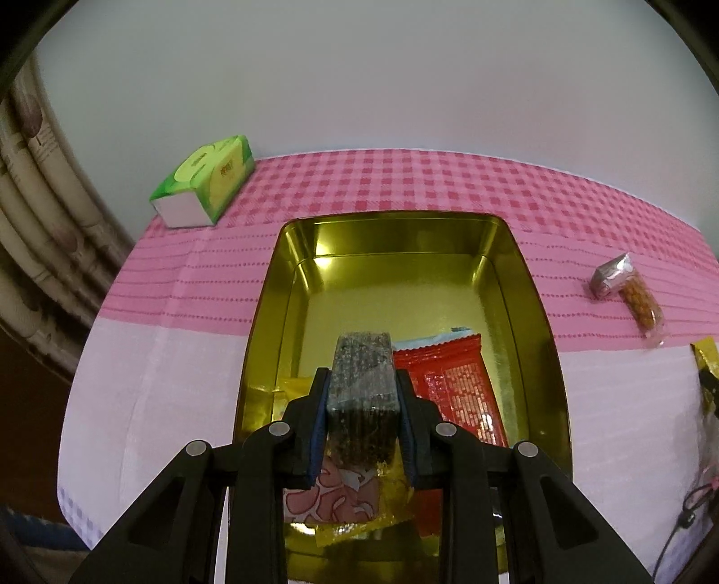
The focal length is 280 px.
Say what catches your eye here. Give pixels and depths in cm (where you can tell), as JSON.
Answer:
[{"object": "gold tin", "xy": [545, 324], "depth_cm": 13.6}, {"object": "green tissue pack", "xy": [205, 179], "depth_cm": 25.9}, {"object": "red packet", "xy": [458, 386], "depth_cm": 14.4}, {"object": "peanut bar", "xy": [640, 298]}, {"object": "dark seaweed block", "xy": [361, 382], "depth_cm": 10.0}]

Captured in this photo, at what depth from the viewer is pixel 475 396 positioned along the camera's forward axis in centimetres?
14.0

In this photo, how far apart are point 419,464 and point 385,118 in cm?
38.6

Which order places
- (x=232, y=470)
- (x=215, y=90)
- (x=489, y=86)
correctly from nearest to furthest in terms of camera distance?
(x=232, y=470) < (x=489, y=86) < (x=215, y=90)

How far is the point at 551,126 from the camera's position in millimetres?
261

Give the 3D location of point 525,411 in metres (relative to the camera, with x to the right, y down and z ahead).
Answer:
(0.113, 0.074, 0.154)

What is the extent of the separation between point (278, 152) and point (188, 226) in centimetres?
18.0

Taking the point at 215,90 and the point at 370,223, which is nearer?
the point at 370,223

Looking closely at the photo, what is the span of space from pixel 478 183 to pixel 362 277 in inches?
7.90

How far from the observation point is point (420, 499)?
113mm

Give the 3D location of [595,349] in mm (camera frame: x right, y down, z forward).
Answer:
(198, 39, 168)

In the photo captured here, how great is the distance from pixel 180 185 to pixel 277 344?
0.779 feet

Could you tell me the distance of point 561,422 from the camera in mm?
109

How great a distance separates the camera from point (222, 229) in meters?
0.288

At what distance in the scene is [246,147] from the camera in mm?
321

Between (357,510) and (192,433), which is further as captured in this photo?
(192,433)

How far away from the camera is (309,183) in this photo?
31.6cm

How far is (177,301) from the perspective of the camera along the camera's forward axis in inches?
9.30
